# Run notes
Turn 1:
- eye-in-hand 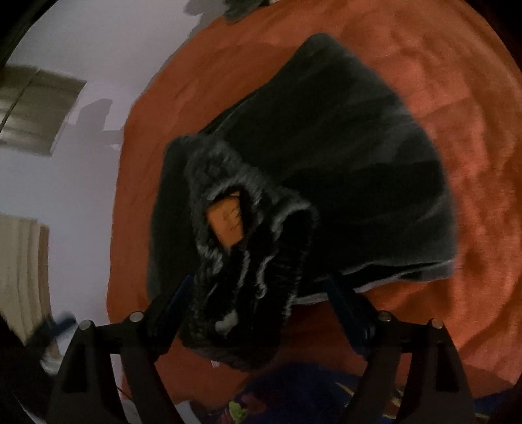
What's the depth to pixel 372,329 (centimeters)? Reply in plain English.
That's 6.5 cm.
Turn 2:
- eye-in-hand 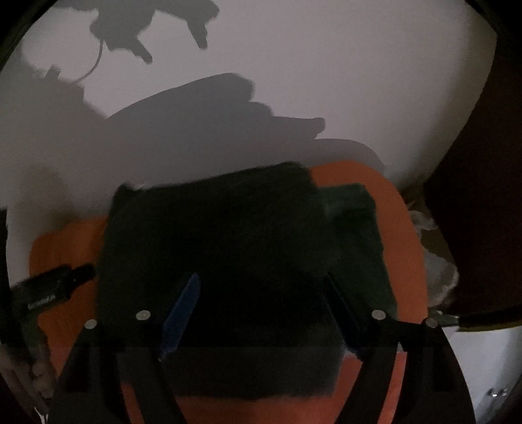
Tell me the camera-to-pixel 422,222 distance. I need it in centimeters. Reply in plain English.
54.7 cm from the camera.
